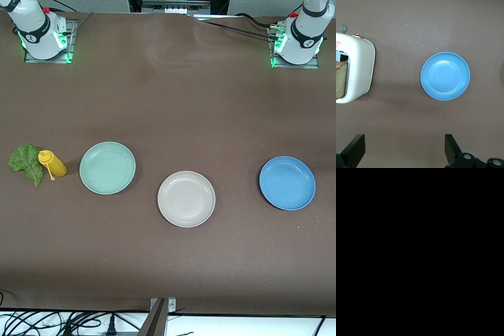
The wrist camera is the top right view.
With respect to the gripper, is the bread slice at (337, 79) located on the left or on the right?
left
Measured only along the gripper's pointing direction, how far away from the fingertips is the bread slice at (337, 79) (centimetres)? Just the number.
22.0
